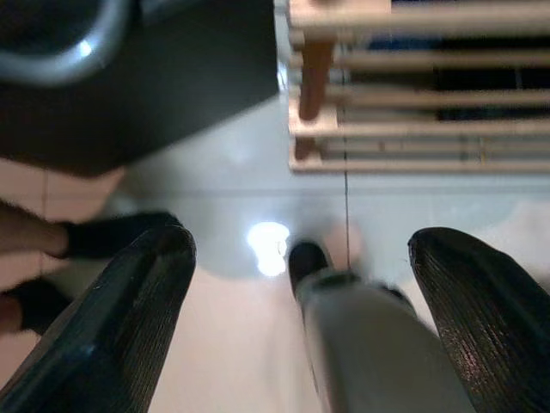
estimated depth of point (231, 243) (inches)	25.5
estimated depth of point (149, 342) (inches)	2.9
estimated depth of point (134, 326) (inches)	2.6
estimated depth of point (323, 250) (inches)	25.0
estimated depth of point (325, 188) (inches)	24.9
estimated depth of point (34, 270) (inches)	26.9
